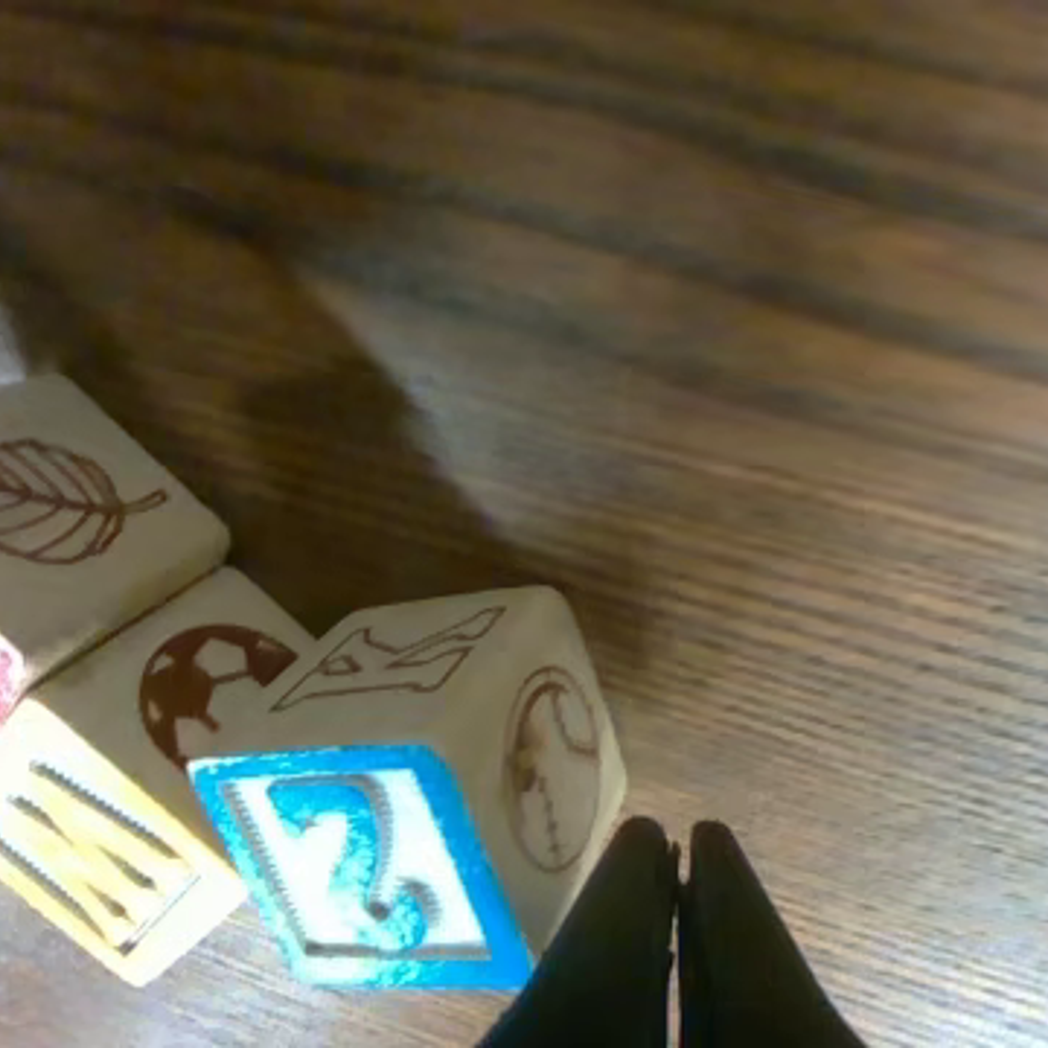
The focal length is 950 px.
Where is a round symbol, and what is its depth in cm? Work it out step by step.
Position in the image: (551, 740)
Endpoints: (551, 668), (551, 871)
Span in the image = 871 - 668 = 203 px
Physical span: about 2.1 cm
Distance from the camera = focal length * physical span / span in the image = 950 * 2.1 / 203 = 9.8 cm
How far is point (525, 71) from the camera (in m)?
0.088
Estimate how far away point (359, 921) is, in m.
0.094
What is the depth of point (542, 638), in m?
0.103
